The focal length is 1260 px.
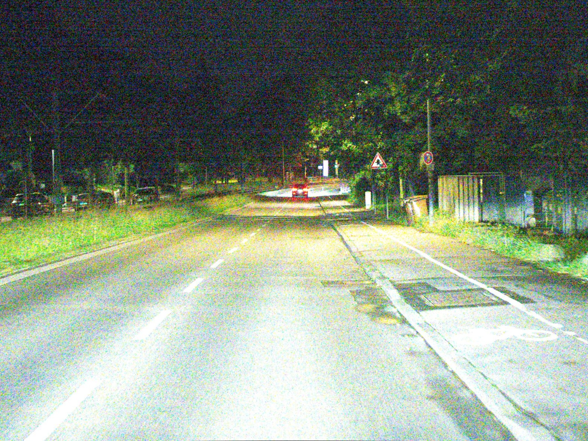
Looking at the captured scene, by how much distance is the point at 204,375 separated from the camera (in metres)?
10.4

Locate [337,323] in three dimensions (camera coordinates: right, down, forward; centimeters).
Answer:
(51, 120, 1471)

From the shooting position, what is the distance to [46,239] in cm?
2636

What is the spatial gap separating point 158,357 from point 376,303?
603 cm

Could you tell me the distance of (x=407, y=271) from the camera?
21889 mm

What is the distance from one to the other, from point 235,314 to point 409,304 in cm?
237

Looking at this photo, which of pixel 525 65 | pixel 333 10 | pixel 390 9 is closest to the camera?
pixel 525 65

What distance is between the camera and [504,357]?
11.2 meters

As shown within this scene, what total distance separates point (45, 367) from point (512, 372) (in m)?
3.91

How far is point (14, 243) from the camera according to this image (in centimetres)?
2388

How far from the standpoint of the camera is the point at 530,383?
960 cm

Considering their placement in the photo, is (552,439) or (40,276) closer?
(552,439)

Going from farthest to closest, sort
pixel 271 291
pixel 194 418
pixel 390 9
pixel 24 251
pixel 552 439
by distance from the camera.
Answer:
pixel 390 9
pixel 24 251
pixel 271 291
pixel 194 418
pixel 552 439

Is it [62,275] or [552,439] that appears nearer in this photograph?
[552,439]

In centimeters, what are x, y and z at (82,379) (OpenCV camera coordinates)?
(-170, 127, 1012)

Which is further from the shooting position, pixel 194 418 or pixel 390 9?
pixel 390 9

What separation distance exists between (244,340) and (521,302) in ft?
14.4

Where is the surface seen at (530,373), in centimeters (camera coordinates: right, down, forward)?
(190, 122, 1009)

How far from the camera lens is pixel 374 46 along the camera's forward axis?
5256 cm

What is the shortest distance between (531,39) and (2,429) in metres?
20.8

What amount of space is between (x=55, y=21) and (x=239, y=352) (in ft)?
200

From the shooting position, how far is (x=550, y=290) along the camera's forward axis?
17.3 metres

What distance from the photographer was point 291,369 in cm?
1079
